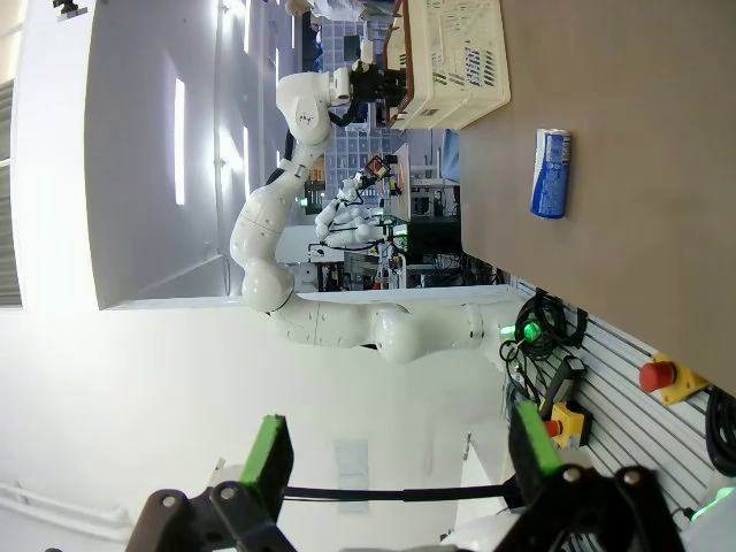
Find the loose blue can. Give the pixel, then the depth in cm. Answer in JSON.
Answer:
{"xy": [552, 174], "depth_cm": 54.6}

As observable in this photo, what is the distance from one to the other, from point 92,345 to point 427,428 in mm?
1867

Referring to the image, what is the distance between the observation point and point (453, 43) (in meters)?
0.71

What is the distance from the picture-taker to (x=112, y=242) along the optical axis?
2.04 meters

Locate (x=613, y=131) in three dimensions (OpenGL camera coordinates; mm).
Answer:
(342, 210, -460)

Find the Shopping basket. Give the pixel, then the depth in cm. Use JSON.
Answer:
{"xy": [452, 58], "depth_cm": 72.1}

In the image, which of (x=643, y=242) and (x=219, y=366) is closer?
(x=643, y=242)

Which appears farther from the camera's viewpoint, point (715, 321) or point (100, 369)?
point (100, 369)

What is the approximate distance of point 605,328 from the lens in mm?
680

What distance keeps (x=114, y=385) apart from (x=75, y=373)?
0.879 ft

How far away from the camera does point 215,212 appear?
12.209 feet

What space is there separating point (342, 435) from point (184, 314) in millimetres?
1025

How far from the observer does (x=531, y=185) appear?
2.428 feet

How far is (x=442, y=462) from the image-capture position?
7.282 feet

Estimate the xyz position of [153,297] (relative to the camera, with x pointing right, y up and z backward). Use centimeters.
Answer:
(-134.0, -6.0, -252.4)

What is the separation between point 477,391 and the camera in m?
2.12

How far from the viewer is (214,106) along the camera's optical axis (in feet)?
11.96

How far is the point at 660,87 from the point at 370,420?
2018 mm

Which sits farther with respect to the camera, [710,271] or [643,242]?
[643,242]
